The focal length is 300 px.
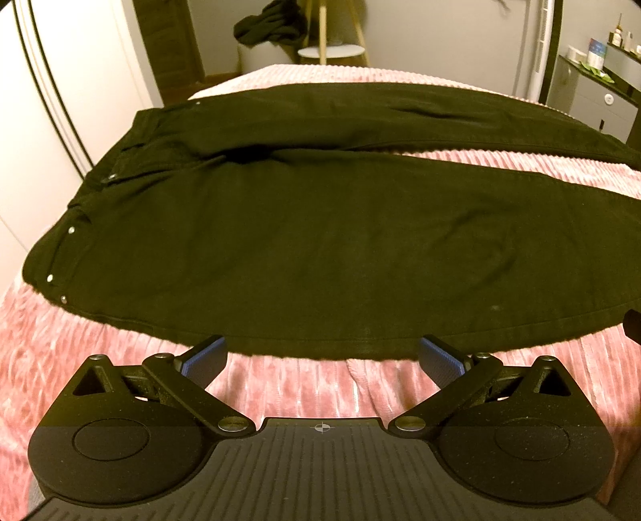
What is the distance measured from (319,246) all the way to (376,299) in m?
0.062

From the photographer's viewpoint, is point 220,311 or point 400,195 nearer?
point 220,311

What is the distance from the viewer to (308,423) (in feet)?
0.207

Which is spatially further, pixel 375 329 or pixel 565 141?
pixel 565 141

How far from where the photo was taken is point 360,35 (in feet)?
4.747

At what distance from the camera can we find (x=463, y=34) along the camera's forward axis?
1231 mm

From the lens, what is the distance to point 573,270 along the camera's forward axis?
0.651 ft

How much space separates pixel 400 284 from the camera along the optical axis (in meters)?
0.207

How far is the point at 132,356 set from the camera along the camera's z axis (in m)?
0.184

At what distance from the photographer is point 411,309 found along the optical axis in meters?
0.195

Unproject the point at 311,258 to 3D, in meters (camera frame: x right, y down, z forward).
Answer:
(-0.009, -0.007, 0.225)

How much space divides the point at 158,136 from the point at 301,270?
0.337 meters

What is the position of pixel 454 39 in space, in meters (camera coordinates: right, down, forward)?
(0.785, -1.364, 1.286)

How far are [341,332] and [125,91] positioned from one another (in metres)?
1.450

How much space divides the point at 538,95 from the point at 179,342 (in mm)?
1823

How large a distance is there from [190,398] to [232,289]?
14.6cm

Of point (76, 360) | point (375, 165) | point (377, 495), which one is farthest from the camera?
point (375, 165)

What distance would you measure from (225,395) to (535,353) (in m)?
0.215

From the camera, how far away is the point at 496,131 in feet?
1.035

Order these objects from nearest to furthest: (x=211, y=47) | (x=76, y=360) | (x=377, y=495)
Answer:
(x=377, y=495), (x=76, y=360), (x=211, y=47)

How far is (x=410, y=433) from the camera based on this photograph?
59 millimetres

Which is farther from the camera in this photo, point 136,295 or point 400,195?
point 400,195

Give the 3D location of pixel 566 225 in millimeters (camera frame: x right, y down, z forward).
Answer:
(244, -43, 227)
